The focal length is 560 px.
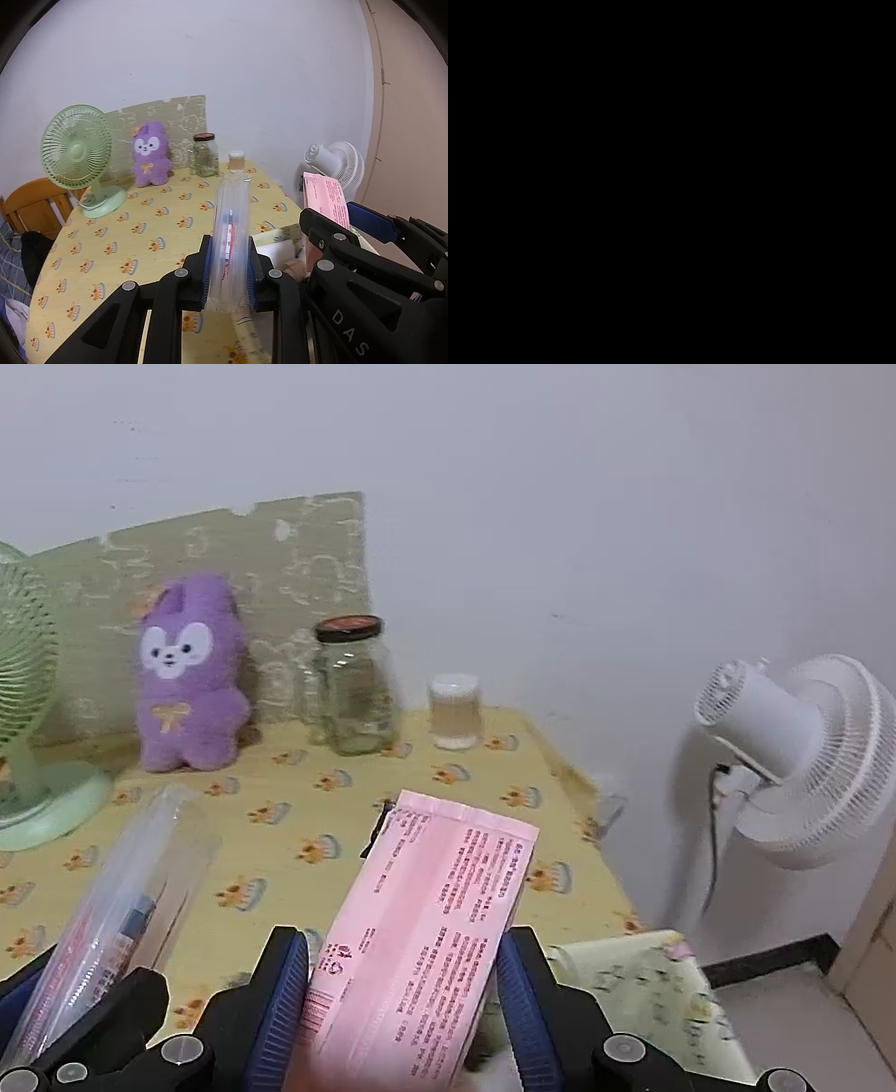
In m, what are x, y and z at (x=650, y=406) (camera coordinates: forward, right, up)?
(0.588, 0.258, 0.409)

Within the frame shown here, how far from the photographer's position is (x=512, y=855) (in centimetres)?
13.1

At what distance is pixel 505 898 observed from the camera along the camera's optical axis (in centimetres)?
12.2

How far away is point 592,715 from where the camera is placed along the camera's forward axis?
2.446ft

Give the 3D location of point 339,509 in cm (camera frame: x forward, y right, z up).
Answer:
(60.1, -11.9, 25.5)

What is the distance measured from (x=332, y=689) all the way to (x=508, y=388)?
40.9 cm

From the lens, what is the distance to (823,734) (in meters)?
0.571

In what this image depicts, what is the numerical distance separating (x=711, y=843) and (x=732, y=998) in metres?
0.665

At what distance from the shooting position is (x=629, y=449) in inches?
24.00

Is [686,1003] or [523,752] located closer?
[686,1003]

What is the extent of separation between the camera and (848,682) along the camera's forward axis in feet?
1.857

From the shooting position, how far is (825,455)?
0.622m

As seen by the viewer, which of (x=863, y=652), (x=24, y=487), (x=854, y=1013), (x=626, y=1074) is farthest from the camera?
(x=854, y=1013)

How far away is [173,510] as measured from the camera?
566mm

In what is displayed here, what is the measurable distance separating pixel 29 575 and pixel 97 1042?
451 millimetres

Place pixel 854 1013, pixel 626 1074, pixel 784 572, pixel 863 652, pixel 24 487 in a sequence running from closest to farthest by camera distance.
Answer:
pixel 626 1074, pixel 24 487, pixel 784 572, pixel 863 652, pixel 854 1013

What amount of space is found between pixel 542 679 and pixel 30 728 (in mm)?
593

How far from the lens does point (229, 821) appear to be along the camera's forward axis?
1.576ft

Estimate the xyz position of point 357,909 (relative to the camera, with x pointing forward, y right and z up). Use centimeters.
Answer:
(12.0, -2.0, -4.1)

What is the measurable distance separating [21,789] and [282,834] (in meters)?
0.322

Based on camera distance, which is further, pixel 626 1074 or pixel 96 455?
pixel 96 455

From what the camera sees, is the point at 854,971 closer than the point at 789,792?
No

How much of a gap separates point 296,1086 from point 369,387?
25.59 inches
